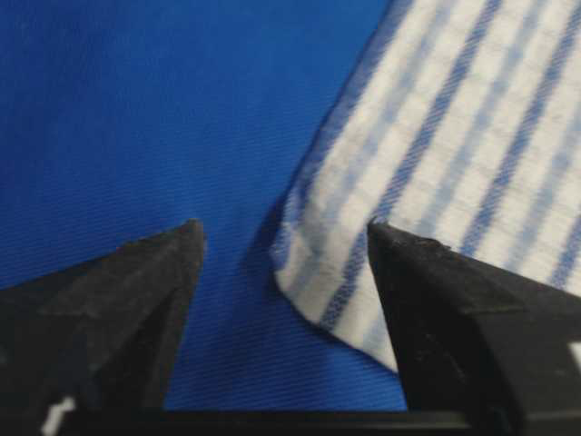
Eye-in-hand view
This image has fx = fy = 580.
The z-distance from the camera to the surface at (417, 415) is 9.8 centimetres.
Straight-line distance, the surface at (73, 314) to the surface at (417, 415): 6.0 centimetres.
The surface at (89, 203) lies at roughly 16.2 centimetres from the camera.
distance from the surface at (356, 401) to the surface at (89, 203) is roughly 9.1 centimetres
The real-world distance between the surface at (199, 60) and the surface at (166, 338) is approximately 8.2 centimetres.
The distance from the camera to the surface at (199, 60) is 16.9 centimetres.
The range from the camera to the surface at (85, 213) is 16.2 centimetres.
